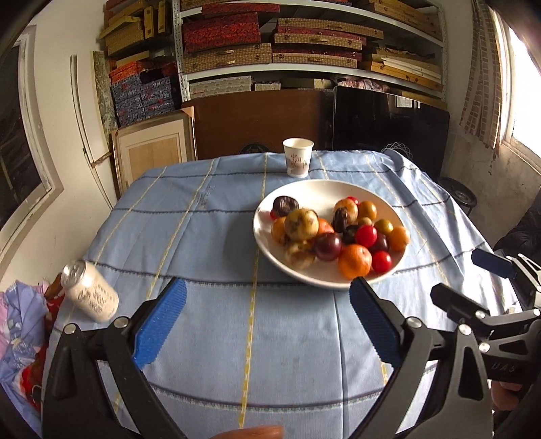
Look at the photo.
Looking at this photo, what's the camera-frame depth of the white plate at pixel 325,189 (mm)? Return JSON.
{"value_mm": 415}

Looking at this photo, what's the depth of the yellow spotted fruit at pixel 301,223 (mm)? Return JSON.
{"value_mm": 264}

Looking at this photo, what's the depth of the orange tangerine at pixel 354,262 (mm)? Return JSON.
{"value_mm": 244}

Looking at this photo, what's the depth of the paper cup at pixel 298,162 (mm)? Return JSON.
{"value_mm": 472}

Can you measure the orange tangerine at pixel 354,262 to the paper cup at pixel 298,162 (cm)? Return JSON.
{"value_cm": 30.0}

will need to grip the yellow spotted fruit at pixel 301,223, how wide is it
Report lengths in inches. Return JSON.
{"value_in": 1.8}

